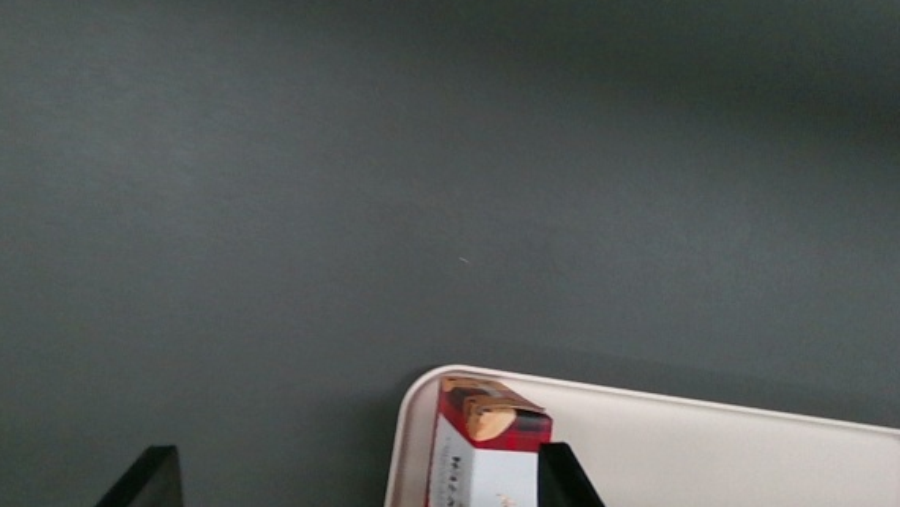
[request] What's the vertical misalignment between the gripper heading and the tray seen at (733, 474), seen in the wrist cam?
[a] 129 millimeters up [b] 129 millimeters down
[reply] b
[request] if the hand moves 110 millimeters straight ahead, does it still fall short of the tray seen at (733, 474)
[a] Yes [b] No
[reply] a
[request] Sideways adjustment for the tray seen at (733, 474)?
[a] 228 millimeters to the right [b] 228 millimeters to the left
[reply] a
